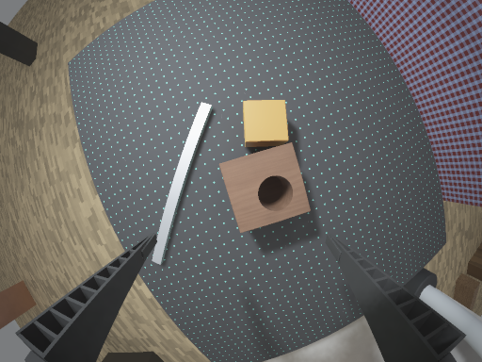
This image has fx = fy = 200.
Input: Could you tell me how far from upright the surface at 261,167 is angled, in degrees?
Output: 90°
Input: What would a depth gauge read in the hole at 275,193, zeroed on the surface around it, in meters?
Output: 0.049 m
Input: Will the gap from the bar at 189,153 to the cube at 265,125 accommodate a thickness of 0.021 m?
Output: yes
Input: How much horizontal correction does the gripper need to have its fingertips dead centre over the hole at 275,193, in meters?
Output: 0.039 m
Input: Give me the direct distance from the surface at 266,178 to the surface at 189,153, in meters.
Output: 0.100 m
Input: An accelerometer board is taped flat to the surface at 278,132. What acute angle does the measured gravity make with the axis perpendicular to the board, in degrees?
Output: 0°
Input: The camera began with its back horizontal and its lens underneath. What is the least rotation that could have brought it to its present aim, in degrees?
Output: 3°
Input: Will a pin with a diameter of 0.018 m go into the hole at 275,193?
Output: yes
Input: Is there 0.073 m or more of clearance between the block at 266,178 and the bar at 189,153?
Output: no
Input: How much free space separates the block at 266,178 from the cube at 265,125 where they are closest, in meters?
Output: 0.004 m
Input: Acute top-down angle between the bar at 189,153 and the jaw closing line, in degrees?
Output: 71°
